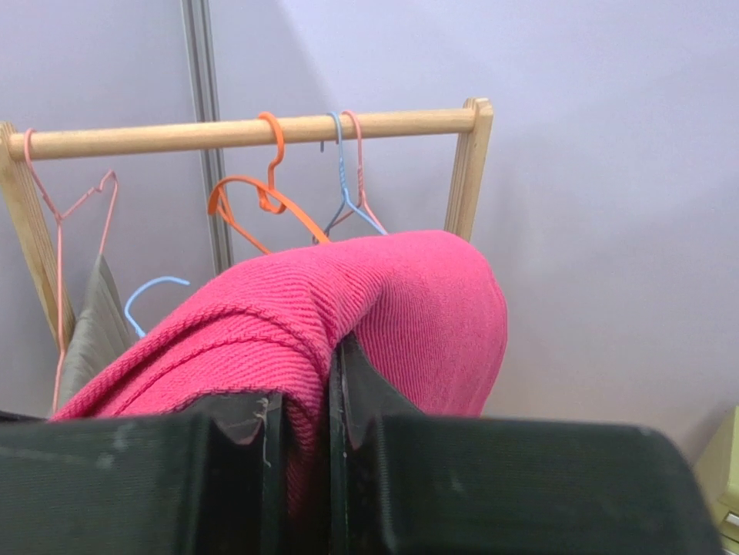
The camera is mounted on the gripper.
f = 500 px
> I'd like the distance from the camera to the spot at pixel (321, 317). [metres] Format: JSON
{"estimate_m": 0.11}
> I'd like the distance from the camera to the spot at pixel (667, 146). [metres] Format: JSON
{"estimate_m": 0.66}
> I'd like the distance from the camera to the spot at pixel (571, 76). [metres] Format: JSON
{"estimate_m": 0.66}
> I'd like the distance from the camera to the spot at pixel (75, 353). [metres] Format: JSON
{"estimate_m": 0.55}
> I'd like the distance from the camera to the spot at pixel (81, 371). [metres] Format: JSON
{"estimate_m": 0.54}
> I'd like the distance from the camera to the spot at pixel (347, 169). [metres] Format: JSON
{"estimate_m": 0.84}
